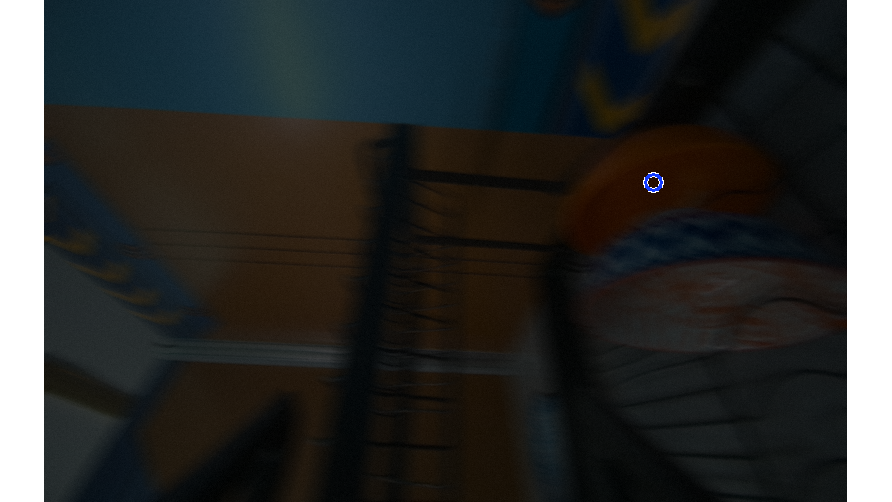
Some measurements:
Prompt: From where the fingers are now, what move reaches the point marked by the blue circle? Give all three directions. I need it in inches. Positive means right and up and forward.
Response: 6.3, 1.3, 5.4

